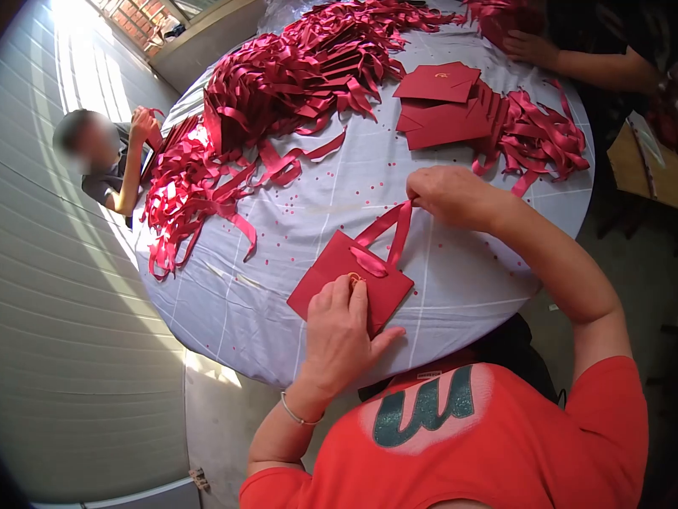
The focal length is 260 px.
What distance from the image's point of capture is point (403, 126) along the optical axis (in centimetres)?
40.4

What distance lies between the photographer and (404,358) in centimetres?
32.8

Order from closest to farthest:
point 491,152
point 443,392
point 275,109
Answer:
point 443,392, point 491,152, point 275,109

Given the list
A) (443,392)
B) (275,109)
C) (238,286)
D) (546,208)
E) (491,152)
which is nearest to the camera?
(443,392)

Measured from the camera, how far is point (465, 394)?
223mm

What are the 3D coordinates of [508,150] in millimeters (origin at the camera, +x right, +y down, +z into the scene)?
(284, -176, 346)

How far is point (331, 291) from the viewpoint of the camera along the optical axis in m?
0.328

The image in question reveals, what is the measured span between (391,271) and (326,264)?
0.097 m

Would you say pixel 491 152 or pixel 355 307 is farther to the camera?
pixel 491 152

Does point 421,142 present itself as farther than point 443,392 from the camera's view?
Yes

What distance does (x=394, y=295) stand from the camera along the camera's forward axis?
348 millimetres

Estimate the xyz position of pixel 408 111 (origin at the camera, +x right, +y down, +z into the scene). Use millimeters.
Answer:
(120, -250, 396)

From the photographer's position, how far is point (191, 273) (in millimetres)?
491

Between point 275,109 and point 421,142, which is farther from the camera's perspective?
point 275,109

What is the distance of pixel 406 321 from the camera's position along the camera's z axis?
1.104ft

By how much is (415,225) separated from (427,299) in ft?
0.357

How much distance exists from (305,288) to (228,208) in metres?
0.244

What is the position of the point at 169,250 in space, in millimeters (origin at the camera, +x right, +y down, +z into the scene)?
(-399, -10, 521)

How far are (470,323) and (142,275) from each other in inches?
29.49

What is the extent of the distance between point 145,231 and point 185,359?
4.402ft

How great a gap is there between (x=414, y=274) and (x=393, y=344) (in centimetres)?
10.1

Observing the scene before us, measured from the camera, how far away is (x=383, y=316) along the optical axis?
0.343 m

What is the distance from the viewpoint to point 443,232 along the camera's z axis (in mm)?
351
